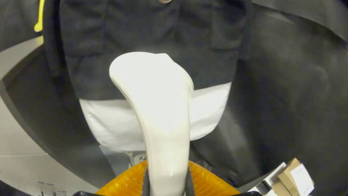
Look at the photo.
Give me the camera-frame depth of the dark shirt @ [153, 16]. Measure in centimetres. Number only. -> 19.3
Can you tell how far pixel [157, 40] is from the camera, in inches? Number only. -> 8.6
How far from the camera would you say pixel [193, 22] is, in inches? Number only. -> 8.5
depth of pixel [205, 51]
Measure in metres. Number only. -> 0.256
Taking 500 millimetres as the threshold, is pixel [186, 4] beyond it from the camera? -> No
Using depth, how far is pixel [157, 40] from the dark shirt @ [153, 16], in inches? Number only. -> 1.8
